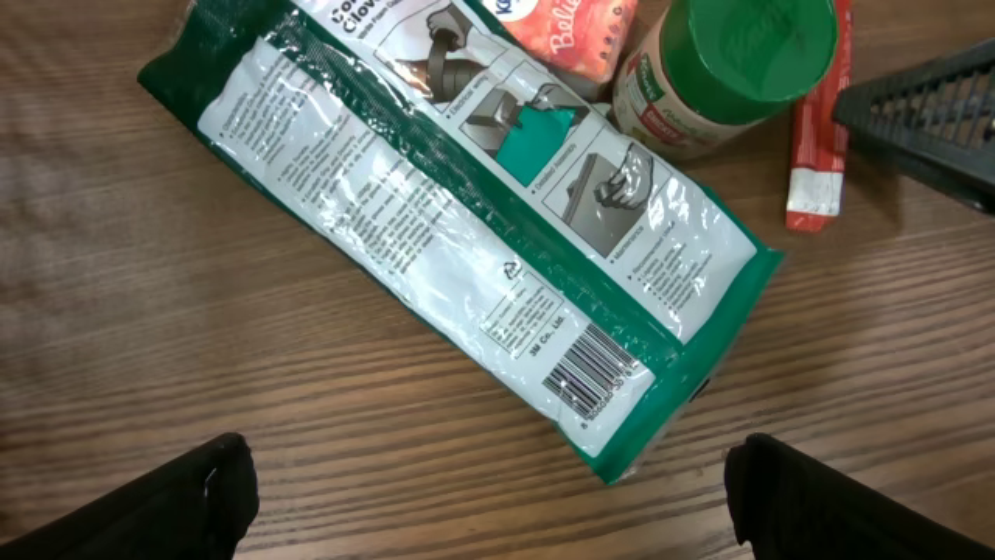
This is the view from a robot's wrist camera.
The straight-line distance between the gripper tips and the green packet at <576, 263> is 14.0 cm.
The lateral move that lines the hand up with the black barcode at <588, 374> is 4.1 cm to the right.
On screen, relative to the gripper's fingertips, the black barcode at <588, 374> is higher.
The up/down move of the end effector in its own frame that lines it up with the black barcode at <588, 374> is 6.8 cm down.
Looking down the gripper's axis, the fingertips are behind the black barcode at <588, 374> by 11.8 cm.
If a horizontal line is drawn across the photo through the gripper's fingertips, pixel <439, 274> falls above it.
